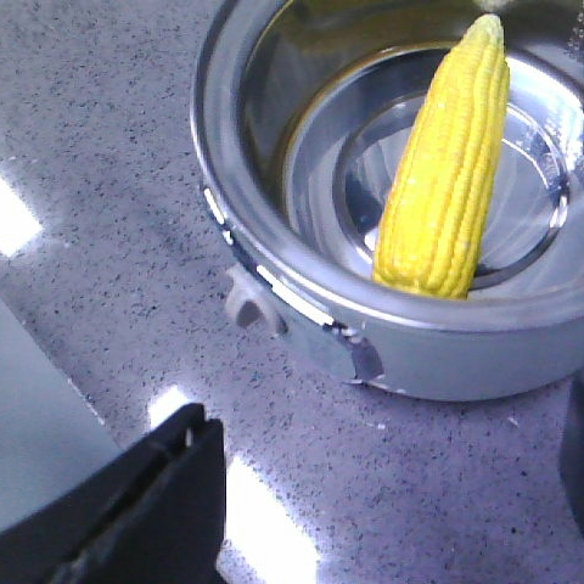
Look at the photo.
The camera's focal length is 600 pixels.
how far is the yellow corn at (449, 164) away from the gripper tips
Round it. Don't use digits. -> twenty centimetres
